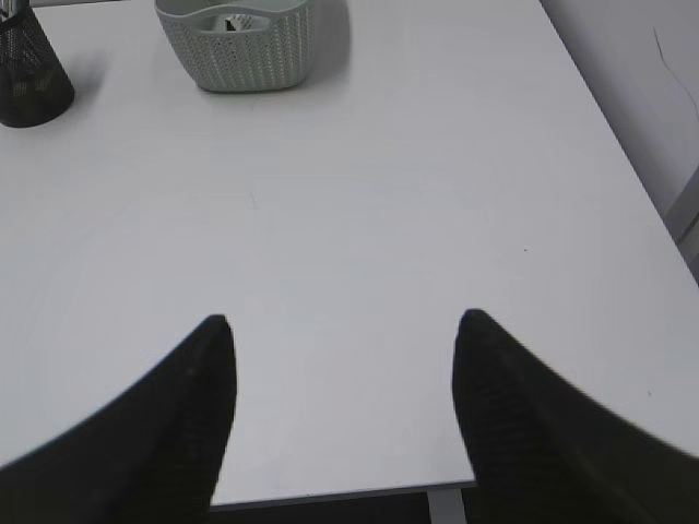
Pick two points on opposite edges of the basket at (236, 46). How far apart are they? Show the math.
Physical span ≈ 13.0 cm
Edge pixels: (172, 46), (314, 46)
Span in pixels = 314 - 172 = 142 px
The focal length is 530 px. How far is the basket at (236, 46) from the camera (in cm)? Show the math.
Distance from the camera = focal length * physical span / span in pixels = 530 * 13.0 / 142 = 48.5 cm
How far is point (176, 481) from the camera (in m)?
0.084
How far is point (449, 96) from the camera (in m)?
0.515
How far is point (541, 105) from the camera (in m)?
0.499
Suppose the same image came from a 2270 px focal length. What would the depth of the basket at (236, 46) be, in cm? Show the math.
Distance from the camera = focal length * physical span / span in pixels = 2270 * 13.0 / 142 = 207.8 cm
